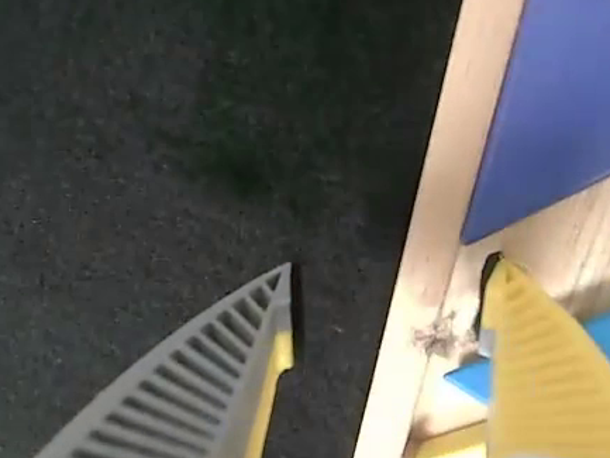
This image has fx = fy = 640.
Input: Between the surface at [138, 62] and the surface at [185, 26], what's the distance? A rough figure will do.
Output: 14 mm.
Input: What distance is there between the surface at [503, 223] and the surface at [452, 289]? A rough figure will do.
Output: 17 mm.
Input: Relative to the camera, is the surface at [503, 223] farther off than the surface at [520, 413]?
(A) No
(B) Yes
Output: (B)
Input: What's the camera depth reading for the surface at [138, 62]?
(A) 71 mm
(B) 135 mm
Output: (B)
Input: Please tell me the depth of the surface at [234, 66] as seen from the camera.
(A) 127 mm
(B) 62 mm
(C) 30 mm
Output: (A)
